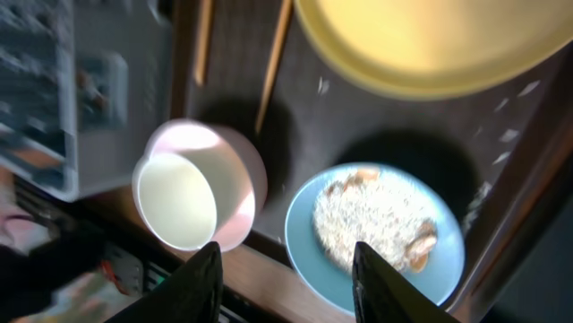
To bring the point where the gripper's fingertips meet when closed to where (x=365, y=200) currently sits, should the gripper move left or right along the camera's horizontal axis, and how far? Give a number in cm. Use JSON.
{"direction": "right", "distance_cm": 6.6}

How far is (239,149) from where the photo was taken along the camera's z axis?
0.24 m

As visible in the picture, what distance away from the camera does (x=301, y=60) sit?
235mm

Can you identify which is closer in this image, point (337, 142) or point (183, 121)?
point (337, 142)

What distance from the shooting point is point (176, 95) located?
11.51 inches

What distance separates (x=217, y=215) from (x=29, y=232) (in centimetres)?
42.9

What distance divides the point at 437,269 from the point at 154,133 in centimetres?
28.2

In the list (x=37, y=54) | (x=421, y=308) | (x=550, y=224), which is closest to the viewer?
(x=421, y=308)

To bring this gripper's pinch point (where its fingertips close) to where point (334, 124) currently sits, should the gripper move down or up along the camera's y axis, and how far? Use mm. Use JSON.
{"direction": "up", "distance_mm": 64}

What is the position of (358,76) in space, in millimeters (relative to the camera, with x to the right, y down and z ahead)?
(52, -59, 204)

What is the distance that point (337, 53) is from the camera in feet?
0.68

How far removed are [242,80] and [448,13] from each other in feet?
0.54

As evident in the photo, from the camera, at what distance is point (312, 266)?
242 millimetres

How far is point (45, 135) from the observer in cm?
33.0

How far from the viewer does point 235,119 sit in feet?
0.90

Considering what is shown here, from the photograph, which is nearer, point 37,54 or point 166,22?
point 166,22

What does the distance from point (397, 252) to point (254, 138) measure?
0.16 m

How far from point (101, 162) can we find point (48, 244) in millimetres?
194

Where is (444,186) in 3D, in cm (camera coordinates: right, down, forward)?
(11.9, 1.9, 21.3)

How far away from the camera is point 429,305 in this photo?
61 mm

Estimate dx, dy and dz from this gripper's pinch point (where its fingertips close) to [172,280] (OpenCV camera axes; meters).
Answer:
(-0.028, -0.005, -0.023)

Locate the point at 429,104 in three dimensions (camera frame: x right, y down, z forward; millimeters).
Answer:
(103, -39, 204)

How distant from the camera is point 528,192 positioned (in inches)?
7.56

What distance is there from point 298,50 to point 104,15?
0.488ft

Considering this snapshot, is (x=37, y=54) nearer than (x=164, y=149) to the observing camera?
No

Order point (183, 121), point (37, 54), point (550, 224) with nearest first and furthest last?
point (550, 224) < point (183, 121) < point (37, 54)

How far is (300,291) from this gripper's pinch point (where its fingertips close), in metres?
0.22
